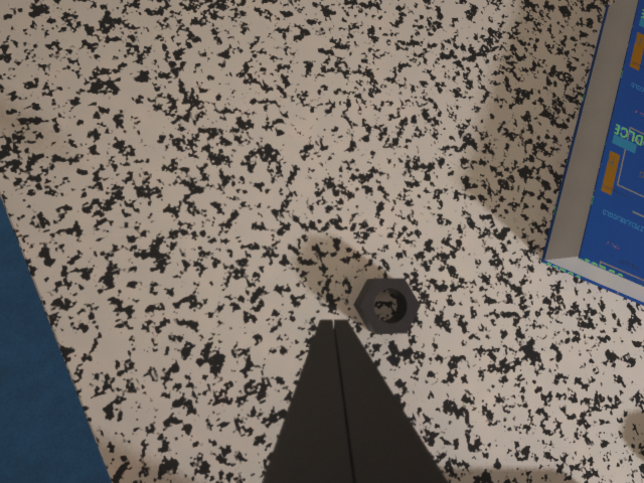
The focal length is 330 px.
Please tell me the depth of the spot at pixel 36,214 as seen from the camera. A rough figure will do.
~19 cm
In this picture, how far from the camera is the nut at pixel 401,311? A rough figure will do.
~20 cm
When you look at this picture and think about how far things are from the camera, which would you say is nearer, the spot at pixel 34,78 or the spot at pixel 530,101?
the spot at pixel 34,78
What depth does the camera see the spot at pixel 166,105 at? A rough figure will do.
~21 cm
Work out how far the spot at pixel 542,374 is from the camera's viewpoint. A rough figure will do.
~22 cm
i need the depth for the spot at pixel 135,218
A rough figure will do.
~20 cm
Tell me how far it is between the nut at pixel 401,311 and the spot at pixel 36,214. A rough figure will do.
~22 cm
